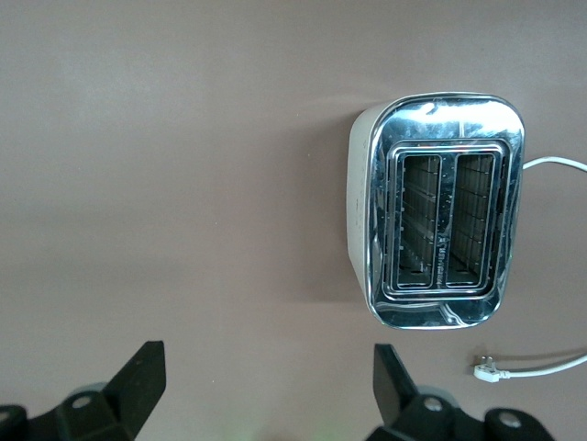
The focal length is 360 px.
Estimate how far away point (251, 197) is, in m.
0.536
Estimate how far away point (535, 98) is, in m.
0.497
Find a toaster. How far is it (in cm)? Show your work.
Pixel: (439, 201)
Opposite edges: (425, 328), (439, 93)
Apparent span = √((439 − 425)² + (328 − 93)²) = 235 px
True span ≈ 24.3 cm
Distance from the camera = focal length × true span ÷ apparent span = 360 × 24.3 ÷ 235 = 37.2 cm
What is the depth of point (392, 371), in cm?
12.3
